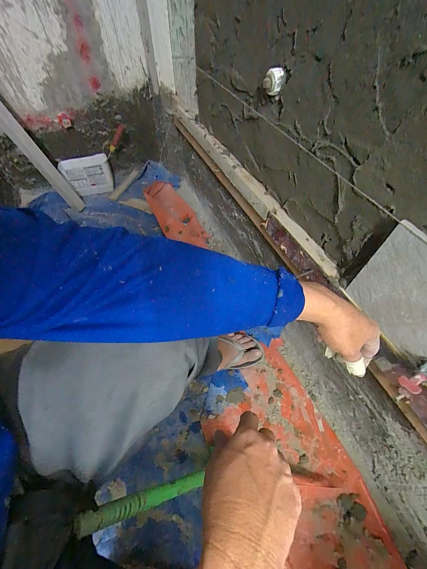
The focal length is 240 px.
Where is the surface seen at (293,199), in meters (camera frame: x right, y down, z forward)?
(0.165, -0.175, 0.490)

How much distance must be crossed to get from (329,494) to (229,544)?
529 millimetres

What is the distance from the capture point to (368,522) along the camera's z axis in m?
0.518

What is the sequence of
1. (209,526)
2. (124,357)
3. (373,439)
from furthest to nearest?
(373,439)
(124,357)
(209,526)

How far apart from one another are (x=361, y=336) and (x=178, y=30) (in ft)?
3.304

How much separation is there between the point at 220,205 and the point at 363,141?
652 millimetres

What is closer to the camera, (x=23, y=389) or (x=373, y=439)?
(x=23, y=389)

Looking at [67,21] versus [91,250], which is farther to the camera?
[67,21]

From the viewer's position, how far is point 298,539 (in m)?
0.511

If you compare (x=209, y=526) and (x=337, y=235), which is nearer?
(x=209, y=526)

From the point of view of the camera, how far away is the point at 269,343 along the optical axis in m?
0.741

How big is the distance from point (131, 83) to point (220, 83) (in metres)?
0.711

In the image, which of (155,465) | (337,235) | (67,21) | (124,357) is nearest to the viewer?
(124,357)

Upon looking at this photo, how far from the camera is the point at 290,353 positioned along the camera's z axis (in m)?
0.743

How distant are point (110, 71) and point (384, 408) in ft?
4.754

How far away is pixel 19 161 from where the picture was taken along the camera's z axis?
1.030 m

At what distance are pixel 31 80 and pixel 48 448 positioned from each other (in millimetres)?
1234

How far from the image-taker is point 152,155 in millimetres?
1251

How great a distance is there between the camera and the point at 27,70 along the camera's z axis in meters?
0.871

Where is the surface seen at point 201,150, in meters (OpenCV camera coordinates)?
(-0.044, -0.483, 0.860)

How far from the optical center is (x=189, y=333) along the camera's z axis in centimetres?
23.9

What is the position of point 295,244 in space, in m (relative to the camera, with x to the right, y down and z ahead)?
(0.170, -0.083, 0.497)

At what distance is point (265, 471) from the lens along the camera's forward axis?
213mm
